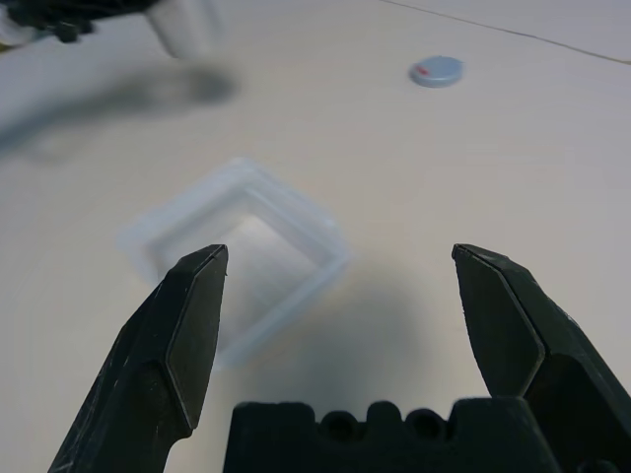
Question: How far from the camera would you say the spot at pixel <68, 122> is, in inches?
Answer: 18.1 inches.

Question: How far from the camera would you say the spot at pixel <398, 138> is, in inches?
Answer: 13.6 inches.

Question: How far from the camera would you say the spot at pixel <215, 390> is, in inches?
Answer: 8.4 inches.

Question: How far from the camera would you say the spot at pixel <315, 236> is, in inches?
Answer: 10.7 inches.

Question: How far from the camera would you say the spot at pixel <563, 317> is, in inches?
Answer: 3.3 inches.

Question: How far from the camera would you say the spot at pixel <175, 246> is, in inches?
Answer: 11.5 inches.

